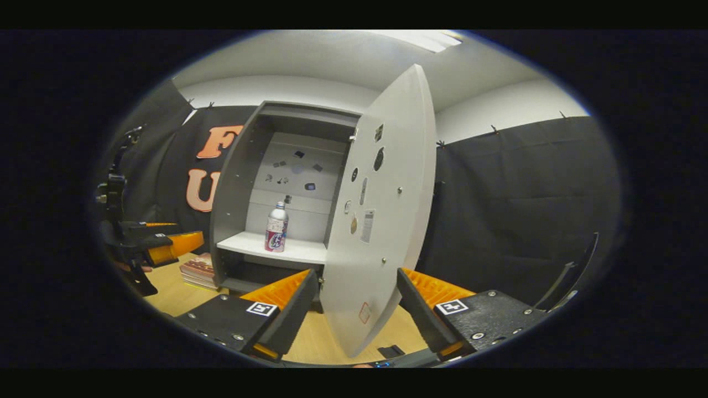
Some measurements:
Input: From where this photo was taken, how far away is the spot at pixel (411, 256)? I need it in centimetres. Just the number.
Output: 13.1
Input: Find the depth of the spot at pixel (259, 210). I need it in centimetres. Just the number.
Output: 62.5
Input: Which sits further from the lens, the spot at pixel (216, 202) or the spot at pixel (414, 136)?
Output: spot at pixel (216, 202)
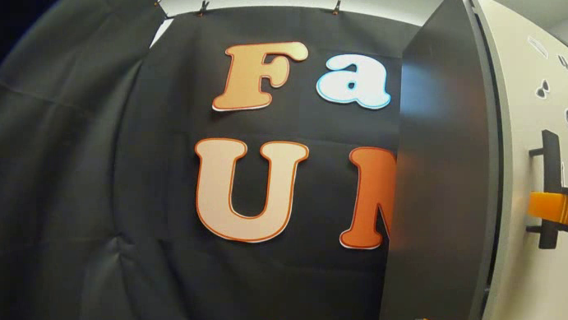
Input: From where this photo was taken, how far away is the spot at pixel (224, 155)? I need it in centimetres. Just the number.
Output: 72.7
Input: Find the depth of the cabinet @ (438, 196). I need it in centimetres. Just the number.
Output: 34.8
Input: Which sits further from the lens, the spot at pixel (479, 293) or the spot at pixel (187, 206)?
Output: spot at pixel (187, 206)
